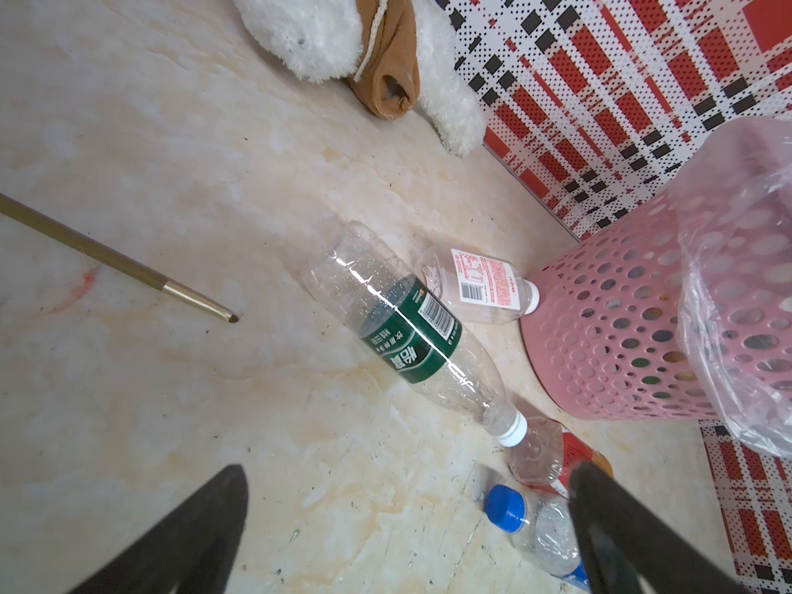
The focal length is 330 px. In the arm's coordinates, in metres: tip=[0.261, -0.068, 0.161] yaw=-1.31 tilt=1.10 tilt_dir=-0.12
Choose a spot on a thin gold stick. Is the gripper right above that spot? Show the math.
Thin gold stick: pixel (92, 246)
Where the gripper would land: (261, 487)
Gap right in the picture ≈ -0.118 m
Gap up in the picture ≈ 0.113 m
Picture right, in the arm's axes = (cos(yaw), sin(yaw)) = (cos(-1.31), sin(-1.31)) = (0.258, -0.966)
Picture up, in the arm's axes = (-sin(yaw), cos(yaw)) = (0.966, 0.258)
Move = gap right × picture right + gap up × picture up = -0.118 × (0.258, -0.966) + 0.113 × (0.966, 0.258) = (0.079, 0.143) m
Target = tip + move = (0.261, -0.068) + (0.079, 0.143) = (0.340, 0.075) m
Distance to move = √(0.079² + 0.143²) = 0.163 m
Lined up (within 0.02 m)? 0.163 ≥ 0.02, so no
